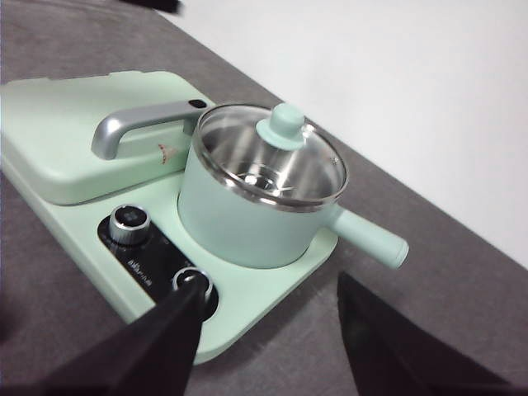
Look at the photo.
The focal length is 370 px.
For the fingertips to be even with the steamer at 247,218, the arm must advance 0.187 m.
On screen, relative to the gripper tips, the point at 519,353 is lower.
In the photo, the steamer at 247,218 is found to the left of the gripper.
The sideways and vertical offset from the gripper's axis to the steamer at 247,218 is 0.021 m left and 0.061 m down.
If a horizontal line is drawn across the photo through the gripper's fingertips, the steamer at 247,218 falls above it.
